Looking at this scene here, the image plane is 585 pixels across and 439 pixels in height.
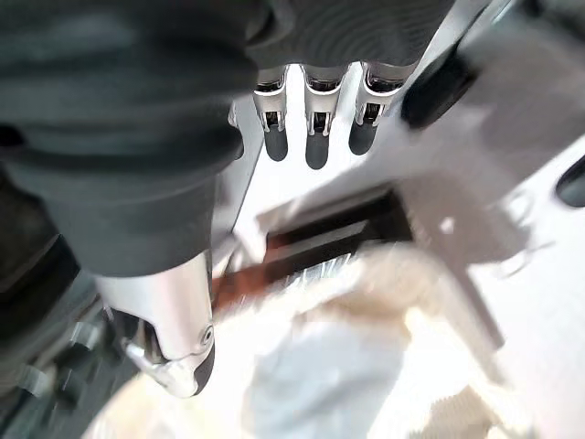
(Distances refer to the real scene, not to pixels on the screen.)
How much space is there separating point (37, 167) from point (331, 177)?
0.59 meters

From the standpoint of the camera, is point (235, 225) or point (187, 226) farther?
point (235, 225)

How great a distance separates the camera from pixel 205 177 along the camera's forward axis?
0.06m

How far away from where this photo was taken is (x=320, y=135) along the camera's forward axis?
17.5 cm

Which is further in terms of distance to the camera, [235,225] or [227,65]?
[235,225]

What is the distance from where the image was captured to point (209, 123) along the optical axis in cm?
6.0

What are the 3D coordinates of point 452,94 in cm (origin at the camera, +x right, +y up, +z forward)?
(28.1, 22.5, 46.9)

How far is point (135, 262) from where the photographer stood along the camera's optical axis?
7.1 cm

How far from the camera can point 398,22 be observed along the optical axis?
7.3 centimetres

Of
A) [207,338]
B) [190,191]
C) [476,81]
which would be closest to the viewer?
[190,191]

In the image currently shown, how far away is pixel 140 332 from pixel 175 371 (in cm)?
1.9

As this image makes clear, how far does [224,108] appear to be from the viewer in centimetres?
6.0

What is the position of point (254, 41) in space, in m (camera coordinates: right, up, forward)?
(-0.005, 0.043, 0.064)

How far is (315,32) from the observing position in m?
0.07

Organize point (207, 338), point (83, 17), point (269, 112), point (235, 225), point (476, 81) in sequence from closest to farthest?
1. point (83, 17)
2. point (207, 338)
3. point (269, 112)
4. point (476, 81)
5. point (235, 225)

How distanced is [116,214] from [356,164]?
0.57 m

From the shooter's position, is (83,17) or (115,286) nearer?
(83,17)

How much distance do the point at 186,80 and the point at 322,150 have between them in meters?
0.15

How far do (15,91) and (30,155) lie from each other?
1.1 centimetres

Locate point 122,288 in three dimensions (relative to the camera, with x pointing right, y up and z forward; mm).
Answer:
(-40, -14, 75)

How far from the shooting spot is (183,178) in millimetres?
60

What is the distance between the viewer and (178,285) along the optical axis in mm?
77

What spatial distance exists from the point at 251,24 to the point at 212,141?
0.02m
